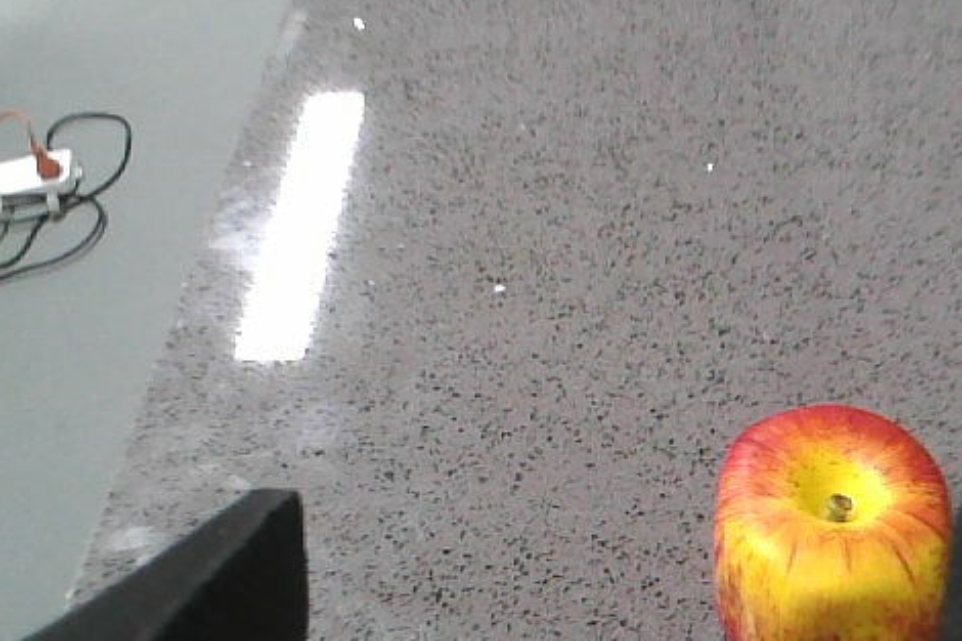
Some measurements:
Given the gripper's current pointing direction, how far ahead of the fingertips is the apple in cm?
about 12.7 centimetres
is it lined up with the apple within 4.8 centimetres or not
Answer yes or no.
no
